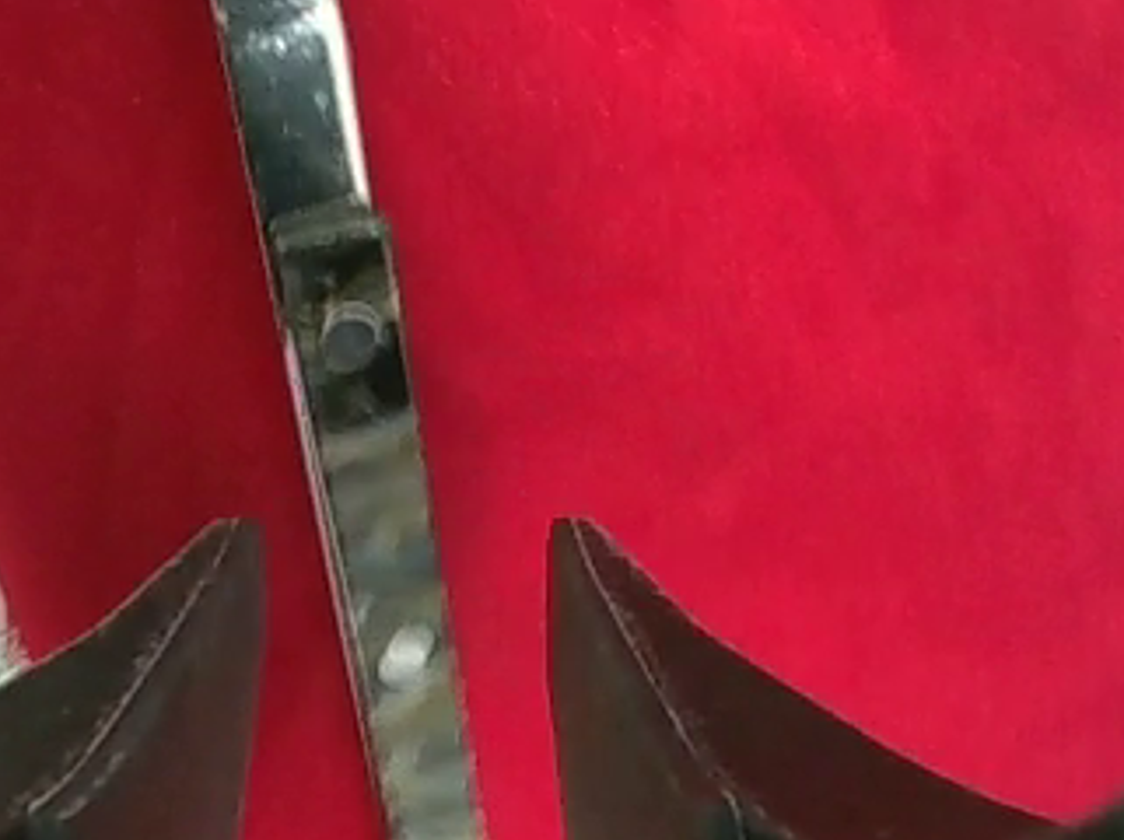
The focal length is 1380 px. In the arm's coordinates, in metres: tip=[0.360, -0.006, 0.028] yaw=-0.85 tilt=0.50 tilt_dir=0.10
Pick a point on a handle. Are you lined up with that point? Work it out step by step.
Handle: at (362, 498)
Going straight down, the gripper lands at: (386, 519)
Offset right in the image ~ -0.003 m
Offset up in the image ~ 0.003 m
Image right, in the arm's axes = (cos(yaw), sin(yaw)) = (cos(-0.85), sin(-0.85)) = (0.660, -0.751)
Image up, in the arm's axes = (-sin(yaw), cos(yaw)) = (0.751, 0.660)
Move = offset right * image right + offset up * image up = -0.003 * (0.660, -0.751) + 0.003 * (0.751, 0.660) = (0.000, 0.004) m
Target = tip + move = (0.360, -0.006) + (0.000, 0.004) = (0.360, -0.002) m
Length of the move = sqrt(0.000**2 + 0.004**2) = 0.004 m
Lined up (within 0.02 m)? 0.004 < 0.02, so yes
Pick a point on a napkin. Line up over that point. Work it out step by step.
Napkin: at (975, 43)
Going straight down, the gripper lands at: (386, 519)
Offset right in the image ~ 0.073 m
Offset up in the image ~ 0.047 m
Image right, in the arm's axes = (cos(yaw), sin(yaw)) = (cos(-0.85), sin(-0.85)) = (0.660, -0.751)
Image up, in the arm's axes = (-sin(yaw), cos(yaw)) = (0.751, 0.660)
Move = offset right * image right + offset up * image up = 0.073 * (0.660, -0.751) + 0.047 * (0.751, 0.660) = (0.083, -0.024) m
Target = tip + move = (0.360, -0.006) + (0.083, -0.024) = (0.443, -0.030) m
Length of the move = sqrt(0.083**2 + (-0.024)**2) = 0.086 m
Lined up before the move (within 0.02 m)? 0.086 >= 0.02, so no
